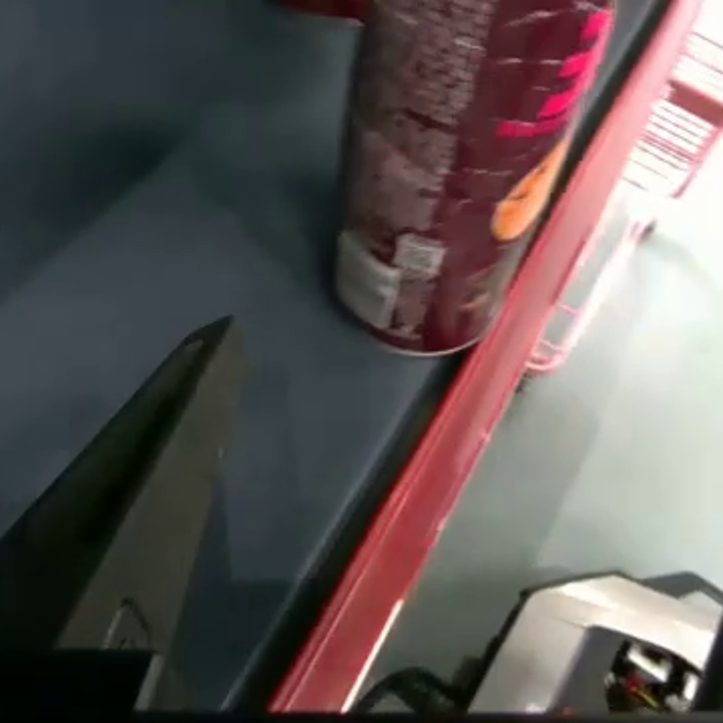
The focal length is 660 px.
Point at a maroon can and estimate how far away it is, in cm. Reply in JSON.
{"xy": [474, 67], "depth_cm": 14.9}
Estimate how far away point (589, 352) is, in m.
1.459
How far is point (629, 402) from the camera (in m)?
1.427
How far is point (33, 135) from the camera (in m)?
0.261
